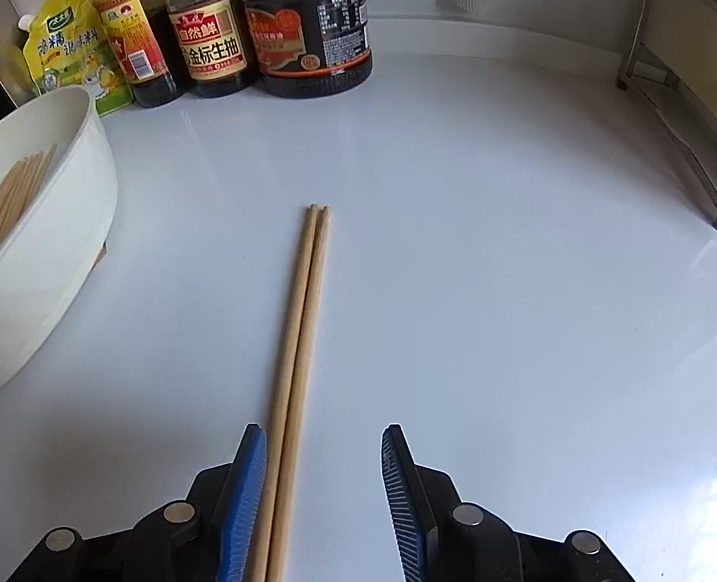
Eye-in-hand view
The distance from the camera to the spot at (x=240, y=374) is 183 millimeters.
The distance between the camera and the spot at (x=104, y=354) comes out to 192 millimeters.
distance from the spot at (x=146, y=247) to the spot at (x=240, y=374) is roughly 118 millimeters
Depth-wise, of the spot at (x=623, y=163) and the spot at (x=380, y=512), the nearer is the spot at (x=380, y=512).
From where the picture was taken, the spot at (x=146, y=247) is about 233 millimeters away.
